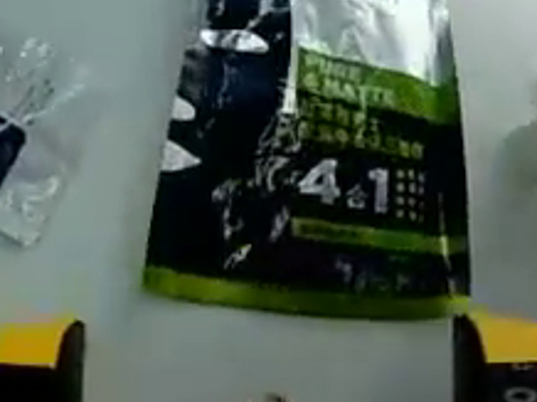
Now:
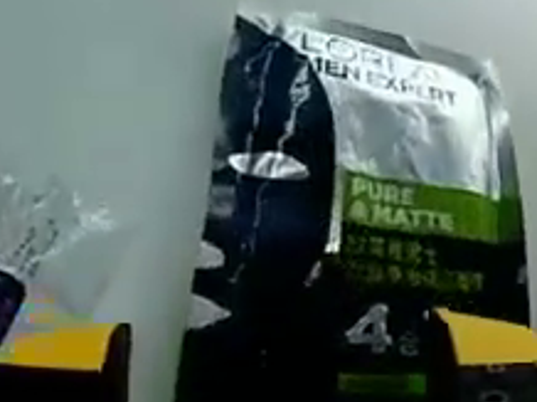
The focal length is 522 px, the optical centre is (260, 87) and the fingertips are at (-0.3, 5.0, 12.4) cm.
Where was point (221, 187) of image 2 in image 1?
[193, 56]
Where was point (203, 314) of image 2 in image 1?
[175, 159]
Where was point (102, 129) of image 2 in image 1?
[92, 7]
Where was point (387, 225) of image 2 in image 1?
[336, 95]
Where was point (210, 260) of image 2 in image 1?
[183, 113]
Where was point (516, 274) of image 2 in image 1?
[455, 155]
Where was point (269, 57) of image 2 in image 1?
out of view
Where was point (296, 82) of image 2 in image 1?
out of view
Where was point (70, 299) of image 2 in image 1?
[61, 142]
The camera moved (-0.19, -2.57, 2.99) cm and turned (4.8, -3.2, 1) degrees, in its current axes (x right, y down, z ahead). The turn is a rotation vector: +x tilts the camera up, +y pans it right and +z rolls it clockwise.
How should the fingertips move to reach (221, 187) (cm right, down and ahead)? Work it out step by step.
Match in image 1: (193, 56)
Lens distortion: small
Without the rotation = (193, 56) rotated by (-4.8, 3.2, -1) degrees = (222, 101)
Disparity in y = 101 − 187 = -86 px
Pixels from centre = 101 − 87 = 14 px
Depth = (focal length × move down − pixels from centre × move ahead) ÷ disparity = (522 × (-2.57) − 14 × 2.99) ÷ (-86) = (-1341.54 − 41.86) ÷ (-86) = -1383.4 ÷ (-86) = 16.1 cm
Right of the camera = (x − centre x) × depth ÷ focal length = (221 − 260) × 16.1 ÷ 522 = -1.2 cm
Down from the camera = (y − centre y) × depth ÷ focal length = (187 − 87) × 16.1 ÷ 522 = 3.1 cm
From the fingertips = (right, down, depth) − fingertips = (-1.2, 3.1, 16.1) − (-0.3, 5.0, 12.4) = (-0.9, -1.9, 3.7) cm
Between the fingers? no
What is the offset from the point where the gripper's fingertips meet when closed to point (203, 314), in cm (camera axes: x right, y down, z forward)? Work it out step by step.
Match in image 1: (175, 159)
Lens distortion: too large to triangulate
Depth by eye ≈ 13.5 cm
Right of the camera ≈ -1.6 cm
Down from the camera ≈ 6.3 cm
From the fingertips = (right, down, depth) − fingertips = (-1.6, 6.3, 13.5) − (-0.3, 5.0, 12.4) = (-1.3, 1.3, 1.1) cm
Between the fingers? maybe
